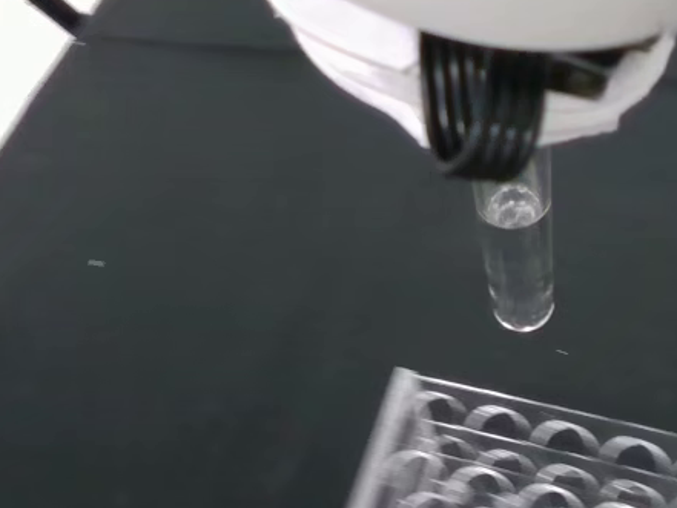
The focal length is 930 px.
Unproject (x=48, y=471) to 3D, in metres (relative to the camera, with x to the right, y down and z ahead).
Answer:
(-0.133, 0.101, 0.438)

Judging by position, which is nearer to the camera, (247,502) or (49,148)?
(247,502)

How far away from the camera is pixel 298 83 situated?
0.566 meters

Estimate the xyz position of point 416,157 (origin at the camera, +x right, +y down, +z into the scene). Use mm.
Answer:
(43, -53, 512)

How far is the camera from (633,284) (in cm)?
43.7

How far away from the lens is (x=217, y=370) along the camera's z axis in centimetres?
45.4

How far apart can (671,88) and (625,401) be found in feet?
0.643

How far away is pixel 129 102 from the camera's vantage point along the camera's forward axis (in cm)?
58.6

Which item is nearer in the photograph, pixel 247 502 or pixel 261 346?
pixel 247 502

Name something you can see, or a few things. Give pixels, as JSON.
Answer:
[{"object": "test tube", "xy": [518, 257]}]

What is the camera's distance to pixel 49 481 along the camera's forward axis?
0.435 m

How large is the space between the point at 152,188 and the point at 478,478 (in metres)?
0.257

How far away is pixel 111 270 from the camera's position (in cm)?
50.5

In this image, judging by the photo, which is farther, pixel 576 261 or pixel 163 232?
pixel 163 232

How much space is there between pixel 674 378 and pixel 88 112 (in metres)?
0.378

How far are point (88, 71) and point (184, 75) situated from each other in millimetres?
68

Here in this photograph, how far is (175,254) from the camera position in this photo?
0.503m

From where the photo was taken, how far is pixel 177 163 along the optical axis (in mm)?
545
